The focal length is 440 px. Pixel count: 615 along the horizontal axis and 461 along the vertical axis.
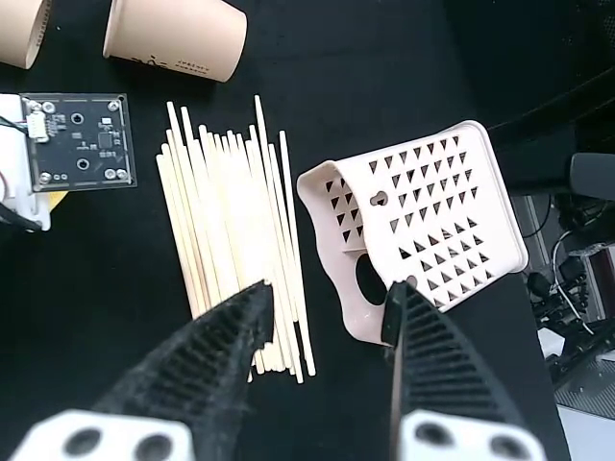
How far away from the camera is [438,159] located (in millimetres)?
348

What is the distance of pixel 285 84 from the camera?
15.17 inches

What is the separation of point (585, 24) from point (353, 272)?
48.2 centimetres

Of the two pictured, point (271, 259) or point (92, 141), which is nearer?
point (92, 141)

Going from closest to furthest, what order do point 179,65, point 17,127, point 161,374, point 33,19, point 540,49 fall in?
point 161,374
point 17,127
point 33,19
point 179,65
point 540,49

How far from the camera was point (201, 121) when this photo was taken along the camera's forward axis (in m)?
0.347

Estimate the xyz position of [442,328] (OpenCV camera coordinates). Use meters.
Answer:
(0.035, 0.026, 0.109)

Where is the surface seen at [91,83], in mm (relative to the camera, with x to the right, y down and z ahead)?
(-152, -103, 317)

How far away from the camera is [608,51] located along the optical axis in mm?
557

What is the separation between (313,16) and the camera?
1.335 ft

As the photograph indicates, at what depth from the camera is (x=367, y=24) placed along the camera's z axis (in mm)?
432

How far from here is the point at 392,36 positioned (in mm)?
443

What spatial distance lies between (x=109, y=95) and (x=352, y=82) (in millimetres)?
277

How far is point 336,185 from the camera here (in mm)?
381

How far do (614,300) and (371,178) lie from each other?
52.93 inches

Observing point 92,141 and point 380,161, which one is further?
point 380,161

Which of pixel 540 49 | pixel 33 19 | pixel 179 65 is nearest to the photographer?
pixel 33 19

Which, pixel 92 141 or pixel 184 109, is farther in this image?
pixel 184 109

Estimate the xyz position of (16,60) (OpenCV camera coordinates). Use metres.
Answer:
(-0.183, -0.106, 0.281)

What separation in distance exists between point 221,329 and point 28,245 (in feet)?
0.790

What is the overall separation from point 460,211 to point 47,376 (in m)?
0.318

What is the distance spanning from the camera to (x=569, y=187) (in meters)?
0.534

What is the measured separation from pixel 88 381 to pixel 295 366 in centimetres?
14.8
